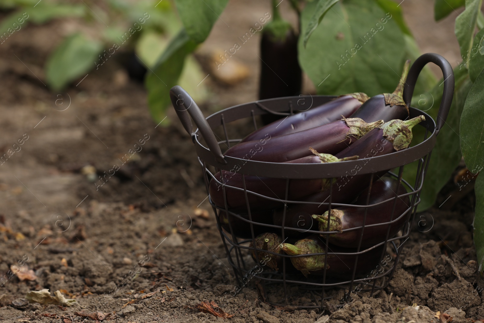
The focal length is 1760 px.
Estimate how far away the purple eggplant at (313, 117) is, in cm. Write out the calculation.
Opposite edges: (241, 140), (369, 97)
Real span ≈ 16.0 cm
Apparent span = √((369 − 241)² + (140 − 97)²) = 135 px
Distance = focal length × real span ÷ apparent span = 1760 × 16.0 ÷ 135 = 208.6 cm
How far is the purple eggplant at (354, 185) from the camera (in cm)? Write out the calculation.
Opposite edges: (296, 228), (419, 115)
Real span ≈ 19.1 cm
Apparent span = √((419 − 296)² + (228 − 115)²) = 167 px
Distance = focal length × real span ÷ apparent span = 1760 × 19.1 ÷ 167 = 201.3 cm
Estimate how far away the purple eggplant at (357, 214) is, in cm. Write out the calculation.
Opposite edges: (329, 242), (409, 198)
Real span ≈ 10.5 cm
Apparent span = √((409 − 329)² + (242 − 198)²) = 91 px
Distance = focal length × real span ÷ apparent span = 1760 × 10.5 ÷ 91 = 203.1 cm
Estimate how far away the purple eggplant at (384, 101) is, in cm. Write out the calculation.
Opposite edges: (350, 117), (409, 60)
Real span ≈ 9.6 cm
Apparent span = √((409 − 350)² + (117 − 60)²) = 82 px
Distance = focal length × real span ÷ apparent span = 1760 × 9.6 ÷ 82 = 206.0 cm
